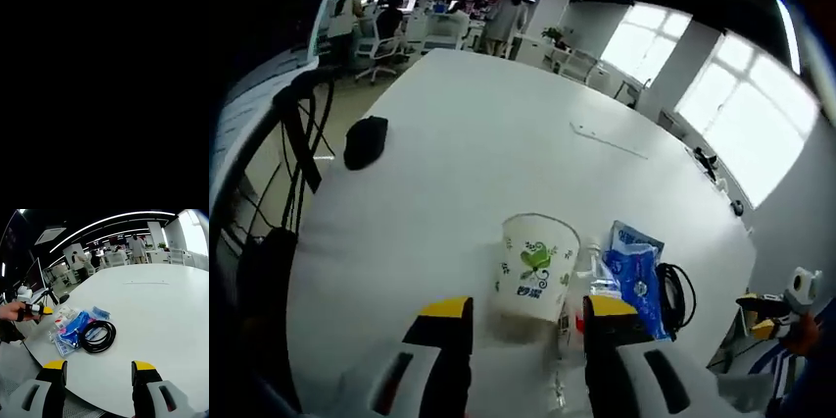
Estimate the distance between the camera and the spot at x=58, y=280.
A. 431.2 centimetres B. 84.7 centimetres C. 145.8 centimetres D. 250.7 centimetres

A

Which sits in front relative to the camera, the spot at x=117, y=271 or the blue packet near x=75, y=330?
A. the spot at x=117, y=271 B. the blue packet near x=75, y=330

B

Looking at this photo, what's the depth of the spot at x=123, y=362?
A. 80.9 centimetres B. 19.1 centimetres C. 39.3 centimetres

B

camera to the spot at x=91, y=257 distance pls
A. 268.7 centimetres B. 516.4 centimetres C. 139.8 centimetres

A

